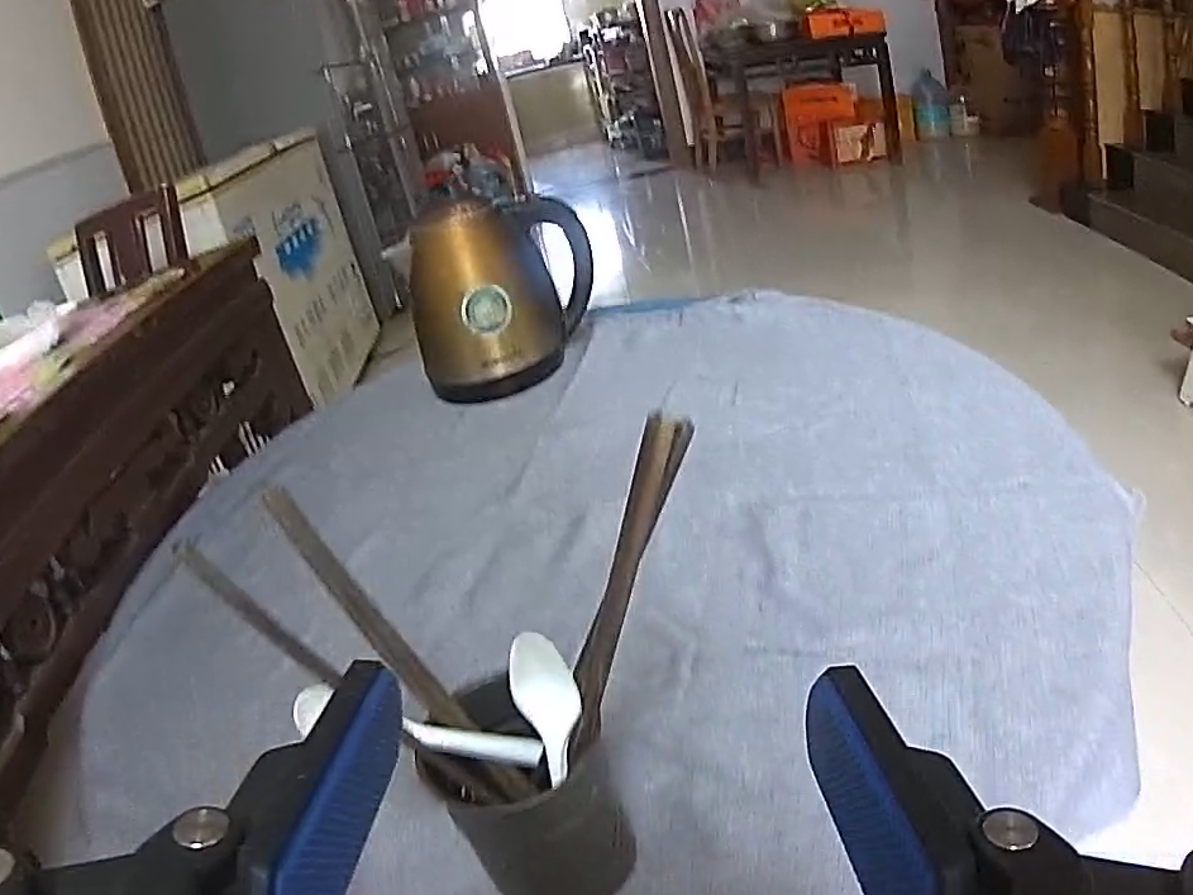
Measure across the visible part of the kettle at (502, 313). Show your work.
True size ≈ 20.0 cm
Edge pixels: (500, 204), (504, 395)
Apparent size = √((504 − 500)² + (395 − 204)²) = 191 px
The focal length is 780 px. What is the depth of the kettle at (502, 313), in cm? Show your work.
Depth = focal length × true size / apparent size = 780 × 20.0 / 191 = 81.7 cm
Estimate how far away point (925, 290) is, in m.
2.307
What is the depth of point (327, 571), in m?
0.318
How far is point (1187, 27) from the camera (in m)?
2.209
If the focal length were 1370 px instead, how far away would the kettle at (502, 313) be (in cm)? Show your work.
Depth = focal length × true size / apparent size = 1370 × 20.0 / 191 = 143.5 cm
